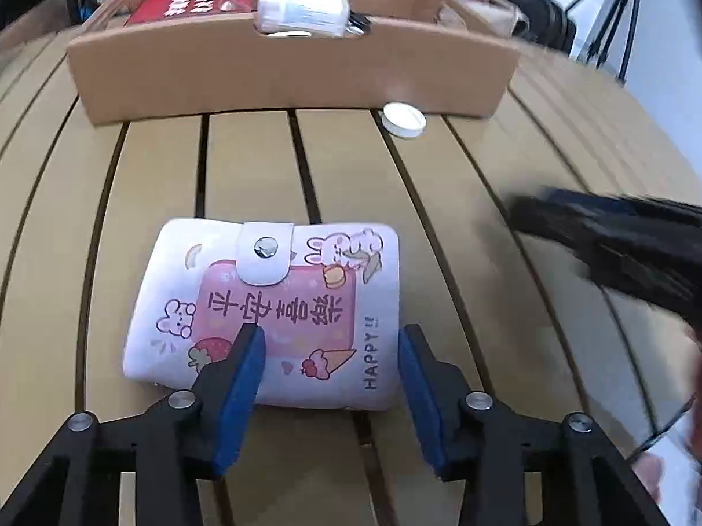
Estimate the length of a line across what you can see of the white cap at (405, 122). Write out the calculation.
True size ≈ 3.2 cm
Opposite edges: (380, 111), (424, 130)
Size in pixels = √((424 - 380)² + (130 - 111)²) = 48 px
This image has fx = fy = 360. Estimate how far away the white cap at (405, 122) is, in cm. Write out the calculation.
Distance from the camera = focal length × true size / size in pixels = 360 × 3.2 / 48 = 24.0 cm
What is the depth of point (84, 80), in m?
0.170
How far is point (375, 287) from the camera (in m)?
0.136
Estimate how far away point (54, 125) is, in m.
0.203
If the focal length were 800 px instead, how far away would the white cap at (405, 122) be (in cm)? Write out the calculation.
Distance from the camera = focal length × true size / size in pixels = 800 × 3.2 / 48 = 53.3 cm
